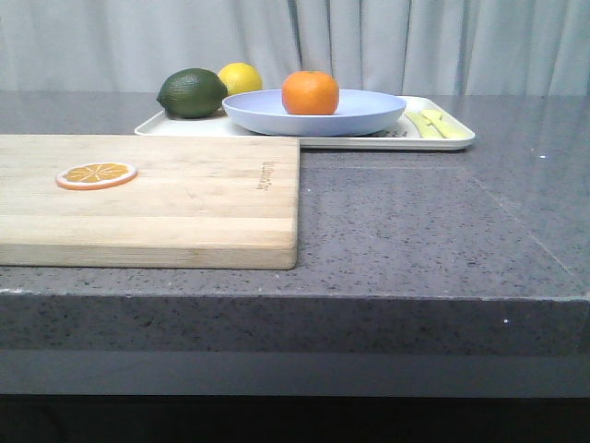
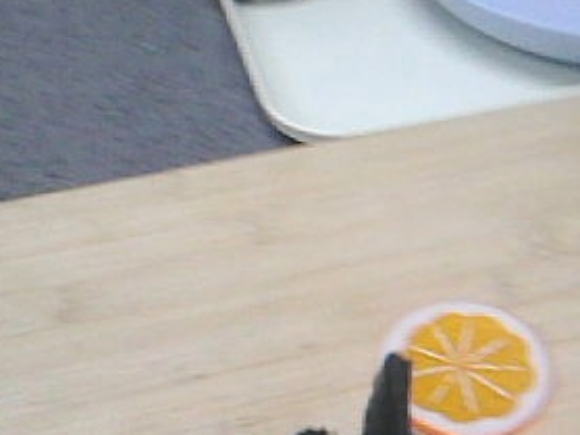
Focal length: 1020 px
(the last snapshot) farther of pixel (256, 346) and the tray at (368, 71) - The tray at (368, 71)
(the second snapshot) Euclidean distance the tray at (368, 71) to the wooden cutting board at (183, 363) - 0.201 m
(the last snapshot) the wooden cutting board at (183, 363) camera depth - 0.344 m
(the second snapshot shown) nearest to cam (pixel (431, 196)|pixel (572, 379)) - Pixel (572, 379)
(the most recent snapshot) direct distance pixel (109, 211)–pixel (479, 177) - 0.147 m
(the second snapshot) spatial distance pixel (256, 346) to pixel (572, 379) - 0.107 m
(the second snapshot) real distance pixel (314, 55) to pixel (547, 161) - 0.138 m
